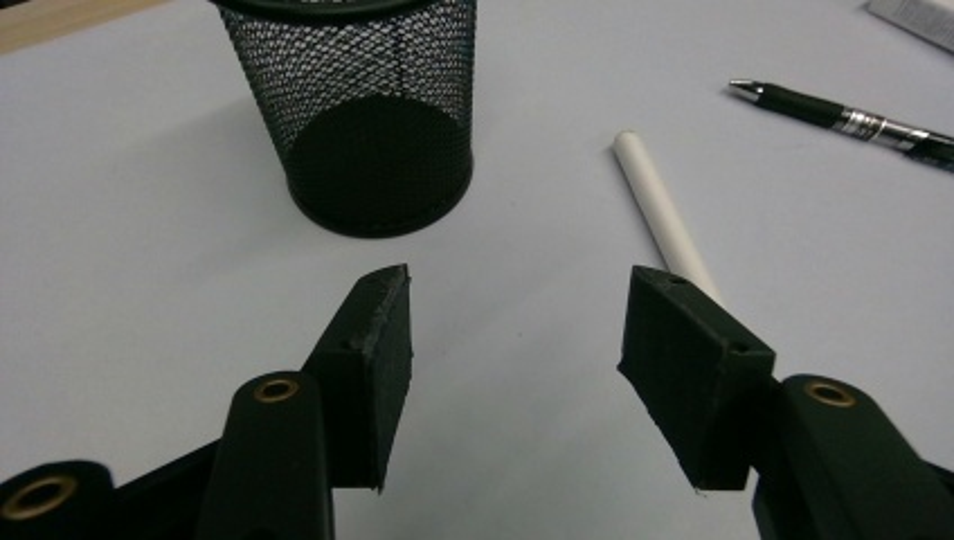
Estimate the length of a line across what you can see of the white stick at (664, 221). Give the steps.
Real size ≈ 1.4 cm
Edges: (648, 230), (680, 214)
Size in the image = √((680 - 648)² + (230 - 214)²) = 36 px
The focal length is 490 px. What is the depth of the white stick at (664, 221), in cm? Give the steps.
Depth = focal length × real size / size in the image = 490 × 1.4 / 36 = 19.1 cm
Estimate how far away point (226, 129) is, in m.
0.240
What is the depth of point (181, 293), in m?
0.191
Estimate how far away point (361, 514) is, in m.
0.152
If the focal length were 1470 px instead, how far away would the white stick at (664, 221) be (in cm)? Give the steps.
Depth = focal length × real size / size in the image = 1470 × 1.4 / 36 = 57.2 cm
